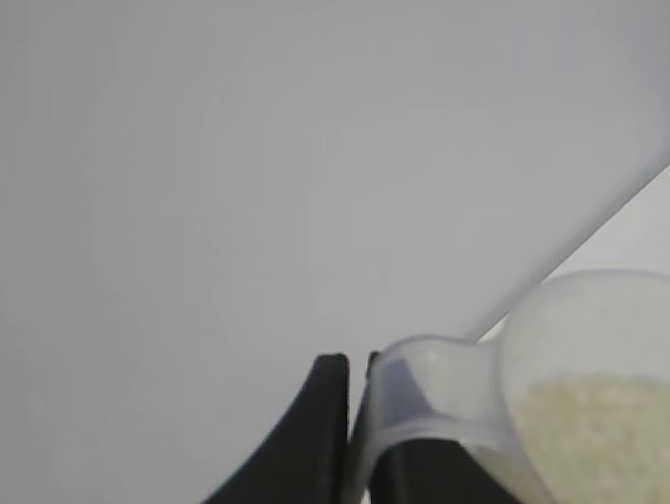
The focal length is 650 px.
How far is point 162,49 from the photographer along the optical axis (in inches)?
14.63

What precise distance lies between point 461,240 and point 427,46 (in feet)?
0.44

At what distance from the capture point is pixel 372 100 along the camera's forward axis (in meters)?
0.40

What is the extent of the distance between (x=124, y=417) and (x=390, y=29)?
0.29 meters

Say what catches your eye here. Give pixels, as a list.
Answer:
- rice (635, 451)

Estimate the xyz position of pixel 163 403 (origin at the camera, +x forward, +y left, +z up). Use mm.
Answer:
(416, 108, -95)

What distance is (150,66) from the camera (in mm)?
372

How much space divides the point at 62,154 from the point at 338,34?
0.17m

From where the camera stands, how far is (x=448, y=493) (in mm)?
76

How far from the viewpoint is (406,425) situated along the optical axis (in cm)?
9.3

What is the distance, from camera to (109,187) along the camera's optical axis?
383 millimetres

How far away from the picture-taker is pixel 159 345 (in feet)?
1.34

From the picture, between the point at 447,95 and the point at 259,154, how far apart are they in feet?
0.42

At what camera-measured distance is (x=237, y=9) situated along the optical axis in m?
0.37

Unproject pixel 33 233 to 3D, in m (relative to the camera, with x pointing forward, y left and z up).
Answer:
(0.378, 0.171, 0.011)
